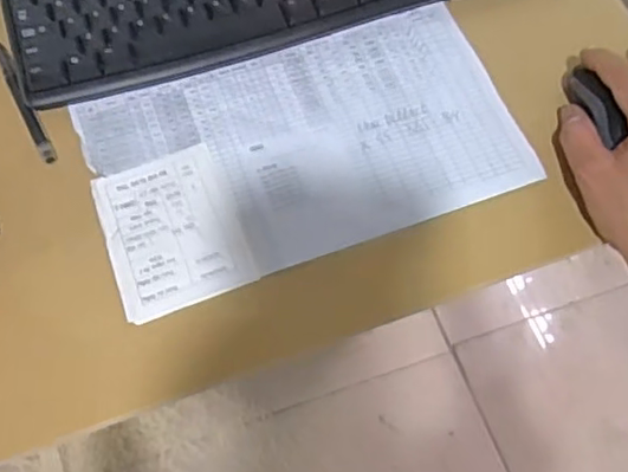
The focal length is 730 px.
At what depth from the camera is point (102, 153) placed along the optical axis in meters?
0.502

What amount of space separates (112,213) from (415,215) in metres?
0.201

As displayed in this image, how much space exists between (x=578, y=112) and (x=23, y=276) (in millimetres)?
385

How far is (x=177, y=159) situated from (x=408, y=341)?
1101 millimetres

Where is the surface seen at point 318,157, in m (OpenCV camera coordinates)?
(0.003, -0.054, 0.505)

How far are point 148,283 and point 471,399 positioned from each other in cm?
117.5

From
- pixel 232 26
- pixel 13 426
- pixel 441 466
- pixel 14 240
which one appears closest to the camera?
pixel 13 426

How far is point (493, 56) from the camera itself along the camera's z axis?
586 millimetres

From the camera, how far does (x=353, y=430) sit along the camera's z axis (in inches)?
57.38

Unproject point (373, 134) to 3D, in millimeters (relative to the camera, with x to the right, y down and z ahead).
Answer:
(42, -72, 514)

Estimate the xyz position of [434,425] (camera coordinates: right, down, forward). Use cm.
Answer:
(24.1, 37.7, 147.3)

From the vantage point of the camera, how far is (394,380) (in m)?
1.504

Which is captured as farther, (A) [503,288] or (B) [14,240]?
(A) [503,288]

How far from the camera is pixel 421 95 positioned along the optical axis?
1.733ft

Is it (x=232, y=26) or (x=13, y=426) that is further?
(x=232, y=26)

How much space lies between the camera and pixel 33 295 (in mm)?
468

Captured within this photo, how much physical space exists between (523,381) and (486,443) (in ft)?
0.554

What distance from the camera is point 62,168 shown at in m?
0.496

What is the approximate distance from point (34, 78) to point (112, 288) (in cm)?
16.1

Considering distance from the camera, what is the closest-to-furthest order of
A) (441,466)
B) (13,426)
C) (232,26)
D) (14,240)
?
(13,426) < (14,240) < (232,26) < (441,466)

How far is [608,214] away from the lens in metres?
0.462

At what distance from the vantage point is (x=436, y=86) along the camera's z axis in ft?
1.740

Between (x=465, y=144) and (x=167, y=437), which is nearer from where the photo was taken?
(x=465, y=144)
